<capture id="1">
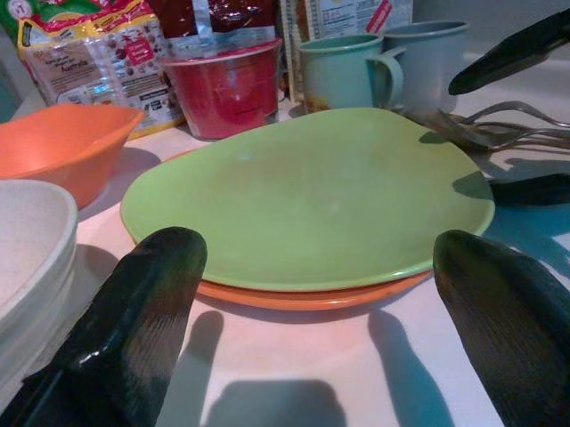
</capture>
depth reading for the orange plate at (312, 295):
0.143 meters.
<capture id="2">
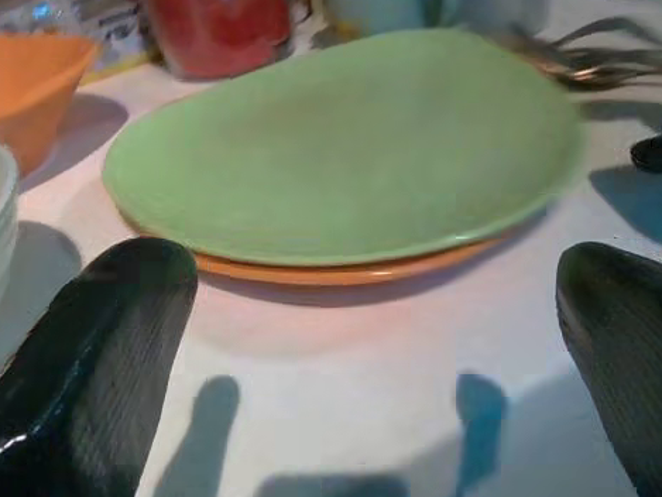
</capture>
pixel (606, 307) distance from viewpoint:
0.085 meters.
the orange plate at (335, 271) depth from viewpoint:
0.191 meters.
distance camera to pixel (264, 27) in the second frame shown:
0.411 meters.
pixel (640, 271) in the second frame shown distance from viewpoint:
0.081 meters.
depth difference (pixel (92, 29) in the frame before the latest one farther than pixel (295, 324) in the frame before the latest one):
0.222 meters.
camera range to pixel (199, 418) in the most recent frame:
0.176 meters.
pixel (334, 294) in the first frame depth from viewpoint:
0.142 meters.
